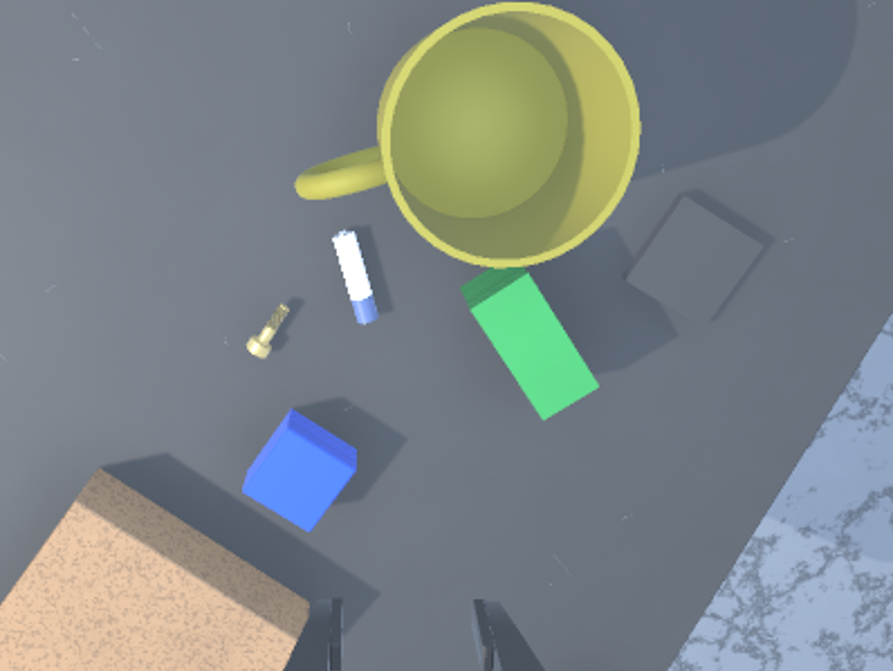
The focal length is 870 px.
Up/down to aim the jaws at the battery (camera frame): up
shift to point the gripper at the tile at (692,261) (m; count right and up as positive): [0.147, 0.022]
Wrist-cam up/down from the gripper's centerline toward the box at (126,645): down
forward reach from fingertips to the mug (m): 0.260
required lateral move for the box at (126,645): left
